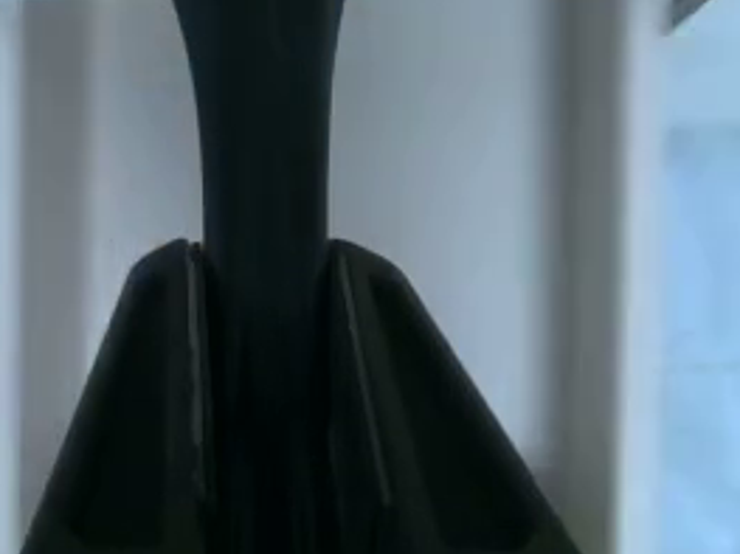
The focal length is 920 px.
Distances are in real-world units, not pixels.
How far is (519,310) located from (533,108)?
0.411 ft

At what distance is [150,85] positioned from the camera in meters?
0.591

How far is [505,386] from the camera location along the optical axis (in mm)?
604

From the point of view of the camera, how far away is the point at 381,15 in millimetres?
583

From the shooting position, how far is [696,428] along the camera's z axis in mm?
954

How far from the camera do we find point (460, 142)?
1.933ft

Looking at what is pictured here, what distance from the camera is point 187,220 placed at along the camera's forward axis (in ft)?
1.923

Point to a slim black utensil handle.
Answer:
[260,125]

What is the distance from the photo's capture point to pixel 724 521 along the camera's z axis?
3.146 feet

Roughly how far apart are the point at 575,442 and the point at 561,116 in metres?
0.197

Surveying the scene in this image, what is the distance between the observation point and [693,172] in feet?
3.084

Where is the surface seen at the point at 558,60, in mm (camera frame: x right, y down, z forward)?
(109, -130, 585)

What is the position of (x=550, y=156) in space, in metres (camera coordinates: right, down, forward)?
(0.106, -0.074, 0.596)

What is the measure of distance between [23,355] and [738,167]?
2.346 feet
